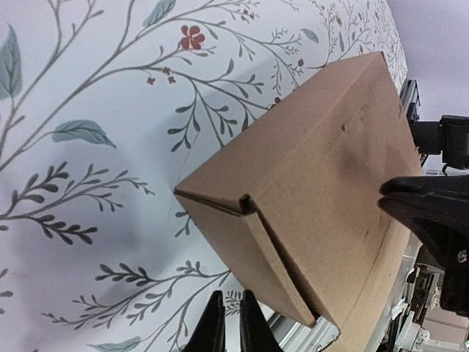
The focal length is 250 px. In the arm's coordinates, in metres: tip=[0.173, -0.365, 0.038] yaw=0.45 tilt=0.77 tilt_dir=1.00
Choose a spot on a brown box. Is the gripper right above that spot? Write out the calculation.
Brown box: pixel (282, 202)
Where the gripper would land: (187, 270)
Error right in the image ≈ 0.008 m
Error up in the image ≈ 0.043 m
Image right, in the arm's axes = (cos(yaw), sin(yaw)) = (cos(0.45), sin(0.45)) = (0.900, 0.435)
Image up, in the arm's axes = (-sin(yaw), cos(yaw)) = (-0.435, 0.900)
Move = error right * image right + error up * image up = 0.008 * (0.900, 0.435) + 0.043 * (-0.435, 0.900) = (-0.012, 0.042) m
New position = tip + move = (0.173, -0.365) + (-0.012, 0.042) = (0.161, -0.323) m
Distance to move = sqrt((-0.012)^2 + 0.042^2) = 0.044 m
Lined up (within 0.02 m)? 0.044 >= 0.02, so no
